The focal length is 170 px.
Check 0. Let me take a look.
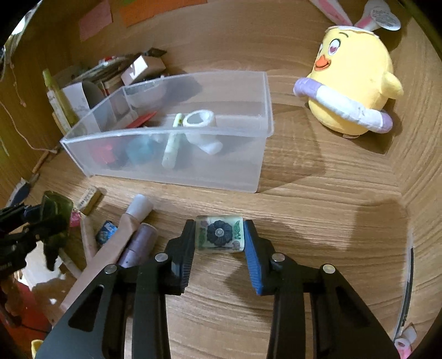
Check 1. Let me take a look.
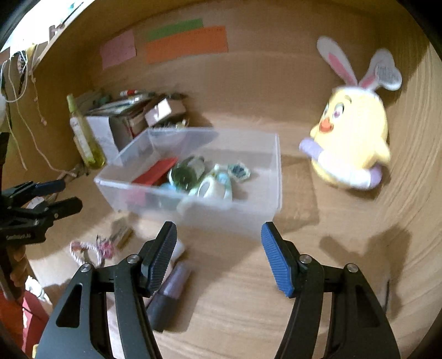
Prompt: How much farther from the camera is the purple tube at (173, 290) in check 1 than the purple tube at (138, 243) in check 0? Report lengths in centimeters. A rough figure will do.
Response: 3 centimetres

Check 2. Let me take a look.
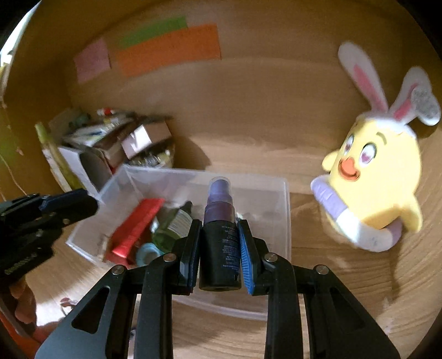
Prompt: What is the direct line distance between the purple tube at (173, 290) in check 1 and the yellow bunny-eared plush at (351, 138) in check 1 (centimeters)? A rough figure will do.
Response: ~29 centimetres

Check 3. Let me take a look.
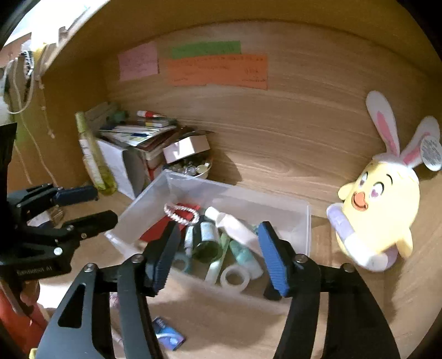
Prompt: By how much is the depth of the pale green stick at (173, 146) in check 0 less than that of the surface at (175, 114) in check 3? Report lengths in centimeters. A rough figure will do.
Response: 23 centimetres

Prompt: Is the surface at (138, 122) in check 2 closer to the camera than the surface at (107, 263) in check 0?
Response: no

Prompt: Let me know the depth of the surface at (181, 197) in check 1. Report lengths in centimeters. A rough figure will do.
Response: ~18 centimetres

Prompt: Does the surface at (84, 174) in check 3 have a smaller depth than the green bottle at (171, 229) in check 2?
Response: no

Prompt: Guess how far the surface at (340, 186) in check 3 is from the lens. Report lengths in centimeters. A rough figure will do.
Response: ~29 centimetres

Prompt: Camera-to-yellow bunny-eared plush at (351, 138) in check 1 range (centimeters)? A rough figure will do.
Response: ~18 centimetres

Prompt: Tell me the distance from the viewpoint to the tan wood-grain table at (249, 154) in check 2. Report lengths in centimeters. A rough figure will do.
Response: ~32 centimetres

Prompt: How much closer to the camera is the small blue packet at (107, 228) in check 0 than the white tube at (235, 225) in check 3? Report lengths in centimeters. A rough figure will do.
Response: 12 centimetres

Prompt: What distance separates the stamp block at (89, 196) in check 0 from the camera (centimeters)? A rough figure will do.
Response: ~17 centimetres

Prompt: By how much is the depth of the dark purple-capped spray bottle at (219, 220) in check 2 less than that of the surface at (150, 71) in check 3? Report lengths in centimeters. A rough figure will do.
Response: 20 centimetres

